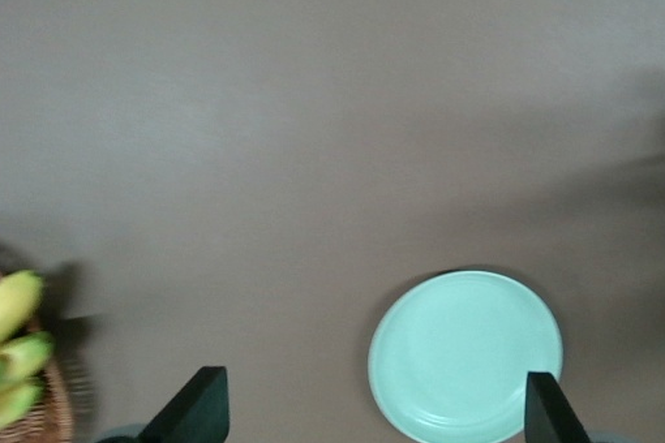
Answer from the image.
From the camera's view, which way should the gripper move to reach the banana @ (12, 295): right or left?
=> left
If you were aiming the camera, would you swing it left or right to put the plate @ (459, 343) dead centre?
=> right
